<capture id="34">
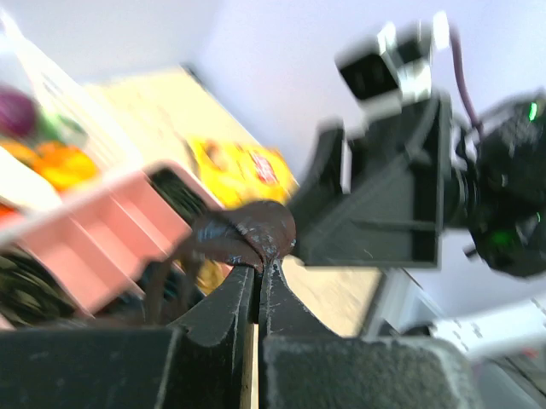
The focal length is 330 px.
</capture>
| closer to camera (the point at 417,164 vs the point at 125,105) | The point at 417,164. |
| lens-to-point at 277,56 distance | 76.4 centimeters. |
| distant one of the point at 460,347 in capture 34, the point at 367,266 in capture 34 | The point at 460,347 in capture 34. |
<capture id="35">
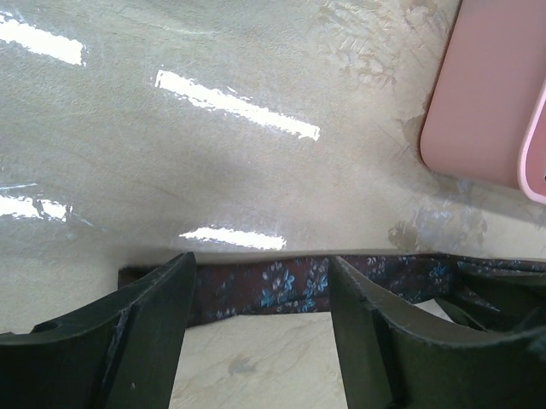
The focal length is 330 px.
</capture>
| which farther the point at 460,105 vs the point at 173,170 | The point at 460,105. |
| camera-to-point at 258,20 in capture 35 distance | 18.6 centimeters. |
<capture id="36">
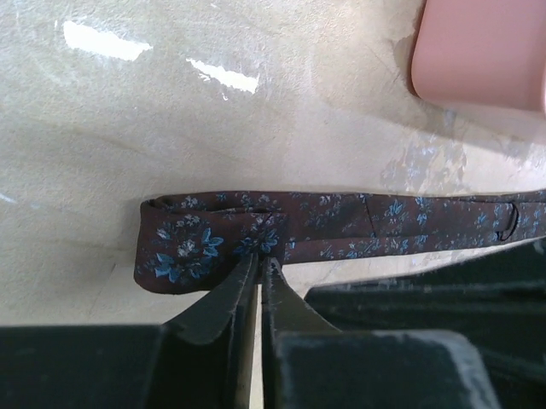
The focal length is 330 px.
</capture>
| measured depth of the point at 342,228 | 21.2 centimeters. |
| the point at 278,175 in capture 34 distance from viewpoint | 74.3 centimeters. |
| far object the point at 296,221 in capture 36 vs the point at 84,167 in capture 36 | The point at 296,221 in capture 36. |
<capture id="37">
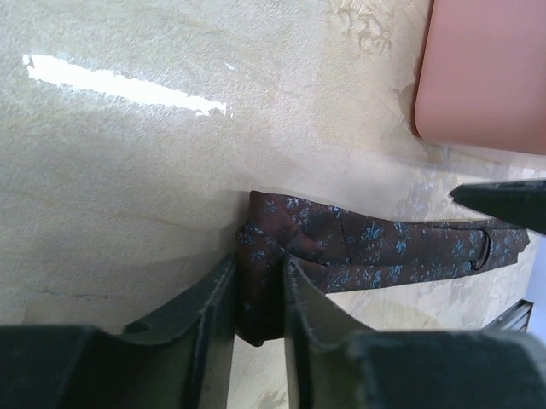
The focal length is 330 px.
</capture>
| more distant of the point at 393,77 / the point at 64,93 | The point at 393,77. |
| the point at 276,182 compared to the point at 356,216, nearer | The point at 276,182. |
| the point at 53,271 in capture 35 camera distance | 17.2 centimeters. |
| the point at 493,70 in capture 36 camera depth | 17.7 centimeters. |
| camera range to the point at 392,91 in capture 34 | 24.2 centimeters. |
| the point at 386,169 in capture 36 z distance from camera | 24.2 centimeters. |
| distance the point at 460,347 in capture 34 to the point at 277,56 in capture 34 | 67.9 centimeters. |
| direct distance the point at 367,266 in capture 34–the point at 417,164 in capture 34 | 6.7 centimeters. |
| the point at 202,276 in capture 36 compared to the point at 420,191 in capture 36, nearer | The point at 202,276 in capture 36. |
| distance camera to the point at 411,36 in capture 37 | 21.8 centimeters. |
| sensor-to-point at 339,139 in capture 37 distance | 19.1 centimeters. |
